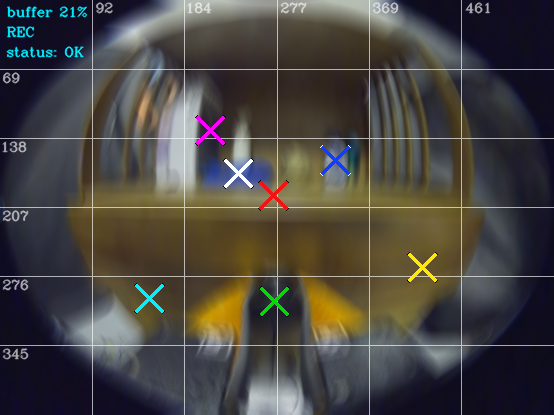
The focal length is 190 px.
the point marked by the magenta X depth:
399 mm.
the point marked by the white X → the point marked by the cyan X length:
294 mm.
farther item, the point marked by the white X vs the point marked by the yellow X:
The point marked by the white X.
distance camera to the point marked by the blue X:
460 mm.
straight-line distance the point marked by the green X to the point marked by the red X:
92 mm.
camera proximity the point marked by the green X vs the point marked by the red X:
The point marked by the green X.
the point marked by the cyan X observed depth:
151 mm.
